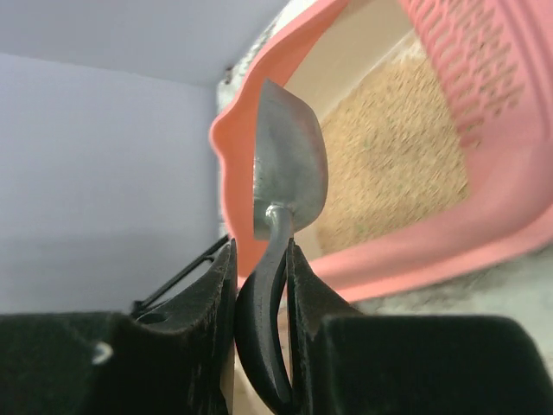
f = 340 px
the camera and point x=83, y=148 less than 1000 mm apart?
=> yep
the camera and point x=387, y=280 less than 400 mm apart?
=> yep
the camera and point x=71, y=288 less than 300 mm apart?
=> nope
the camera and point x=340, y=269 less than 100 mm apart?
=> nope
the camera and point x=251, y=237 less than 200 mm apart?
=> nope
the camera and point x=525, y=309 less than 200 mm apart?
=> nope
